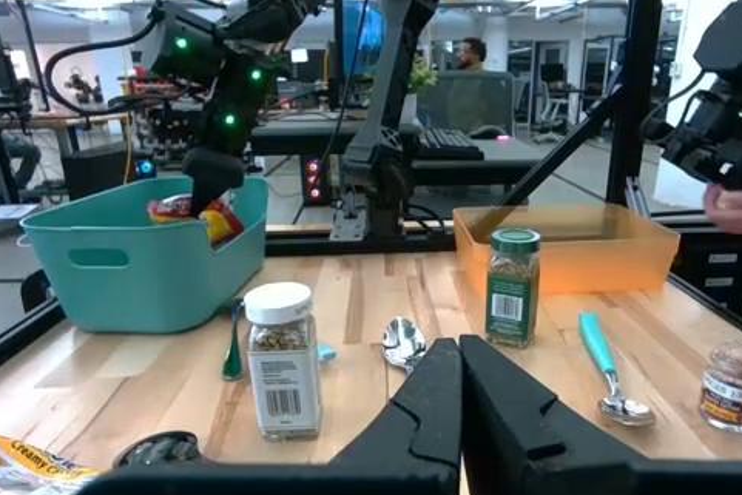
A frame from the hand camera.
Longest side of the spice jar at (x=283, y=352) — how long? (Unit: centimetres)
About 11.1 cm
Who's farther from the camera here, the teal handle at (x=591, y=329) or the spice jar at (x=283, y=352)?
The teal handle
How far should the jaws open to grab the spice jar at (x=283, y=352)? (Unit: centimetres)
About 4.5 cm
